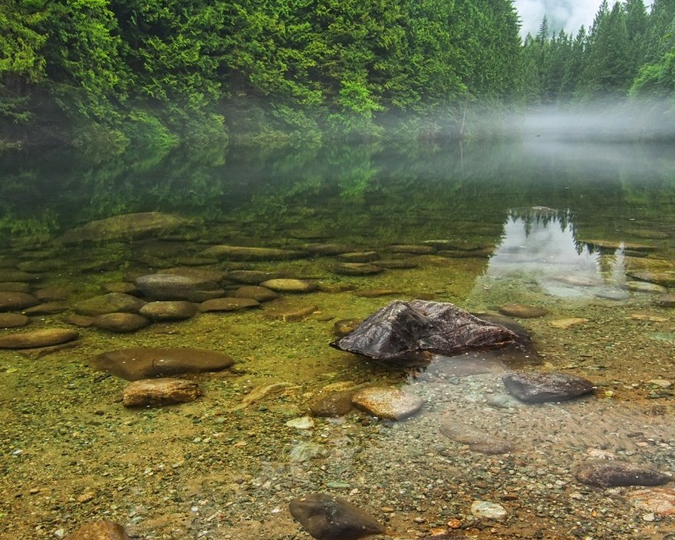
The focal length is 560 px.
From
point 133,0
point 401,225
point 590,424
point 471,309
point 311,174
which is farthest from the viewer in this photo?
point 133,0

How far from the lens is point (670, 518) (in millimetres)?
2879

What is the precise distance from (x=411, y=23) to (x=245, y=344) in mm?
56328

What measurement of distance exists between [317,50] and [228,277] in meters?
40.7

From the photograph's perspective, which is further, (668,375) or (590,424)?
(668,375)

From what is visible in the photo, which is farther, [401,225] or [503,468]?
[401,225]

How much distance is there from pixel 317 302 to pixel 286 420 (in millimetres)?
2830

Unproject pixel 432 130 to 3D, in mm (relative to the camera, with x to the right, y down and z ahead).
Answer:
(10150, -14948, 60612)

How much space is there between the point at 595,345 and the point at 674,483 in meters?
2.26

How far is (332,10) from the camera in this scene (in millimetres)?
45362

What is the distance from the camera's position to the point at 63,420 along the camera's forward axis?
4002 millimetres

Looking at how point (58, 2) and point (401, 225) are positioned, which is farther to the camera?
point (58, 2)

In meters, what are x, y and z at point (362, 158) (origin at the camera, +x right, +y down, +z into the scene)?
(1.38, -6.28, 31.70)

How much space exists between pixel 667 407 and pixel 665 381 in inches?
19.0

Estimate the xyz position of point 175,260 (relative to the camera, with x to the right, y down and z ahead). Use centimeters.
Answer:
(-258, -15, 881)

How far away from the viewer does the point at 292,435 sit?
381cm

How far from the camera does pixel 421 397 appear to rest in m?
4.36

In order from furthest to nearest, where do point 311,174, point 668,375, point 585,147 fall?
1. point 585,147
2. point 311,174
3. point 668,375

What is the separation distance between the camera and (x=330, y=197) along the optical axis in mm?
16232

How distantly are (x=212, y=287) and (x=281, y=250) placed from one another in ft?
7.95

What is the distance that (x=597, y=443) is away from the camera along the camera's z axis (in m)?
3.64

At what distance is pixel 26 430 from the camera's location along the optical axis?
3.86 m

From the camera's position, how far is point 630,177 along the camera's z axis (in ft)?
74.6
